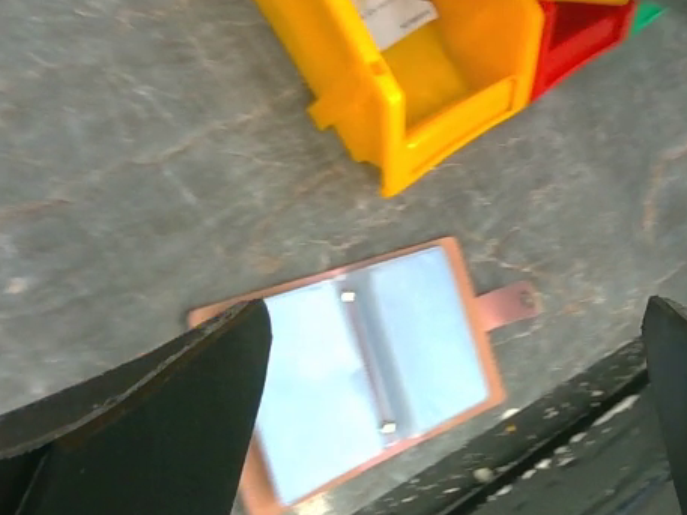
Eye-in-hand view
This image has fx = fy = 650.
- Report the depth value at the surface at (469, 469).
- 38.5 centimetres
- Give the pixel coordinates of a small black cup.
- I don't see the small black cup anywhere in the frame.
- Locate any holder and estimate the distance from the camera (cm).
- (456, 316), 37.4 centimetres
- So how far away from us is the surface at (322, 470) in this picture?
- 32.7 centimetres
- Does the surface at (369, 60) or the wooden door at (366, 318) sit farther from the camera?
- The camera can't see the wooden door from here.
